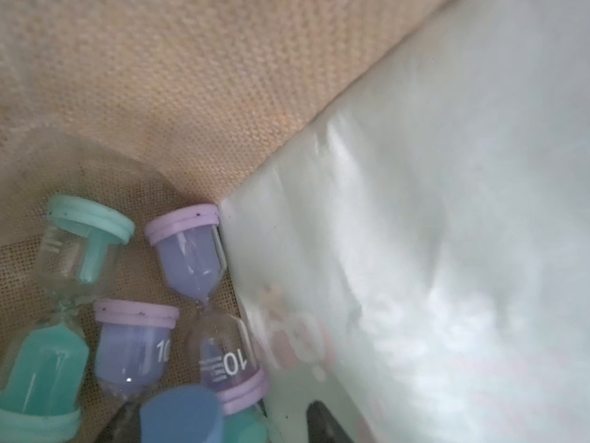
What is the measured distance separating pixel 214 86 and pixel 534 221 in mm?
75

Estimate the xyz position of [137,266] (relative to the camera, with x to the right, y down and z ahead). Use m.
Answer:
(-0.094, 0.025, 0.171)

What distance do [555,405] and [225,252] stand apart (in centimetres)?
14.7

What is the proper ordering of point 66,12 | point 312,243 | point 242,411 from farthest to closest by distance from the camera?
point 242,411 → point 312,243 → point 66,12

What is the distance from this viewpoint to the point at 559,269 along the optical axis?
0.239ft

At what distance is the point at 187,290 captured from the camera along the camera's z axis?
168 mm

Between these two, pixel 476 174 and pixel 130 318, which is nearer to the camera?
pixel 476 174

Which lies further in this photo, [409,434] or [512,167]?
[409,434]

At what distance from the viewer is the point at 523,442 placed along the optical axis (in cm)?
9.0

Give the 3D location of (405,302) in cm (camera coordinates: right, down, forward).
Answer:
(3.2, 2.3, 10.4)

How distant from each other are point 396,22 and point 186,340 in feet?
0.548

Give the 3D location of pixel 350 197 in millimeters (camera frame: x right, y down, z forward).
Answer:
(16, -7, 105)

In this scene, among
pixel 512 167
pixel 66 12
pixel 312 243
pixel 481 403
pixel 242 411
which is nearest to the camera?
pixel 66 12

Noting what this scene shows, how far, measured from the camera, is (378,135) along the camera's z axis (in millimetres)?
89

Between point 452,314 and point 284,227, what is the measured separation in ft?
0.220

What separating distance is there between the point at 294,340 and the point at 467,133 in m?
0.114

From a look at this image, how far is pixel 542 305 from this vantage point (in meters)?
0.078

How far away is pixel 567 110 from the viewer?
2.44 inches

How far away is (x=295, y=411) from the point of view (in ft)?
0.534

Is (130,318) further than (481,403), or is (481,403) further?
(130,318)

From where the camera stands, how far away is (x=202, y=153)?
0.120m

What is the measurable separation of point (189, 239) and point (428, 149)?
12.1cm

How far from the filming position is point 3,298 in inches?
5.22
